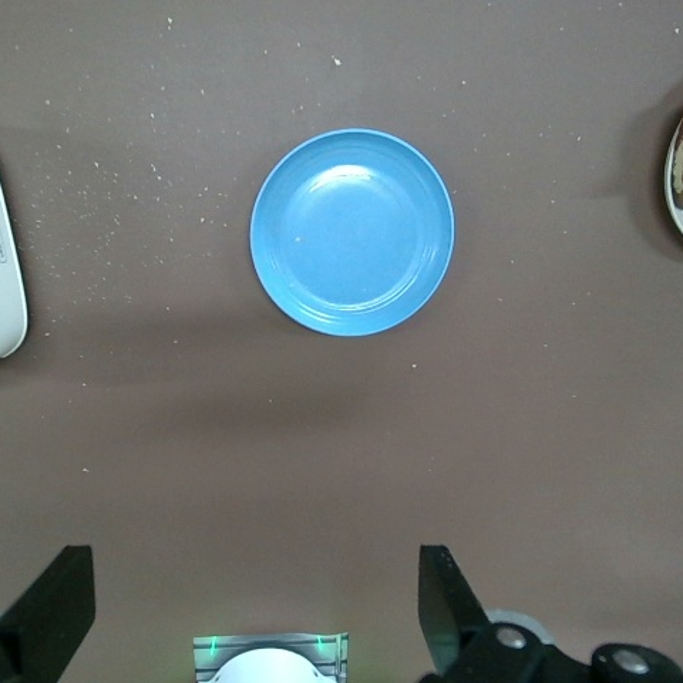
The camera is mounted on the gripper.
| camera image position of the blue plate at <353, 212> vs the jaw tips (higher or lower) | Higher. |
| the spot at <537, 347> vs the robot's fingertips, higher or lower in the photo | Higher. |
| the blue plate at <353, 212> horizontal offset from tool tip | Right 6.9cm. |
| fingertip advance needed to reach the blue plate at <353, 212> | 39.5cm. |
